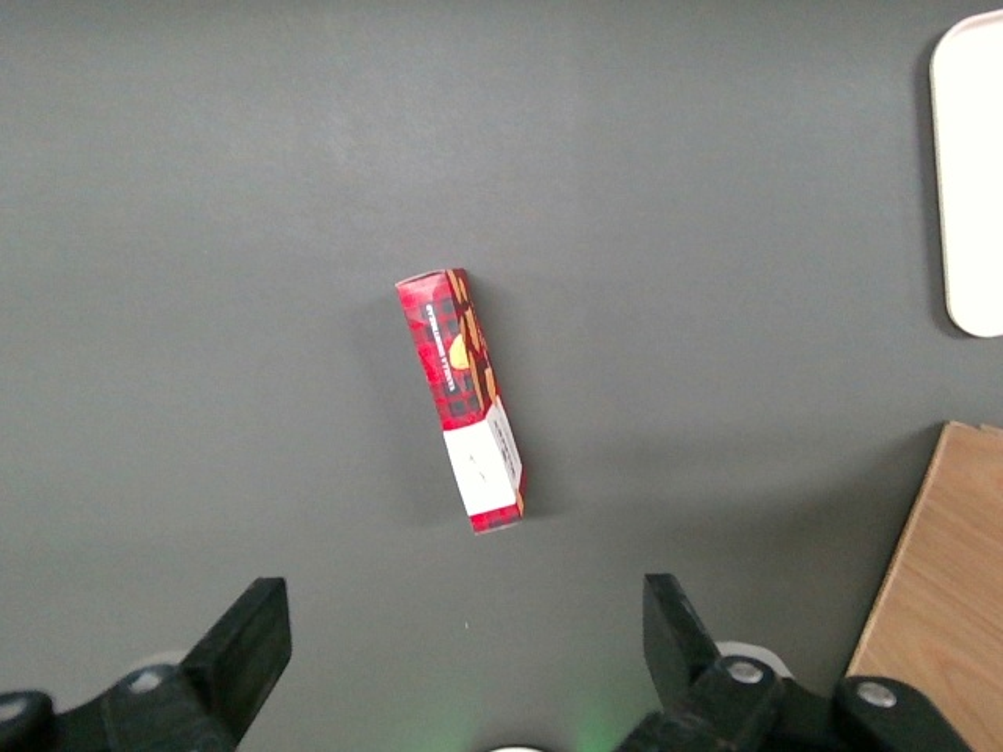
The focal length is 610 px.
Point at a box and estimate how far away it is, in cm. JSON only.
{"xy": [464, 398], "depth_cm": 48.4}
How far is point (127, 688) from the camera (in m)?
0.102
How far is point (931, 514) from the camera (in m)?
0.561
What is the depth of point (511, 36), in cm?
51.9
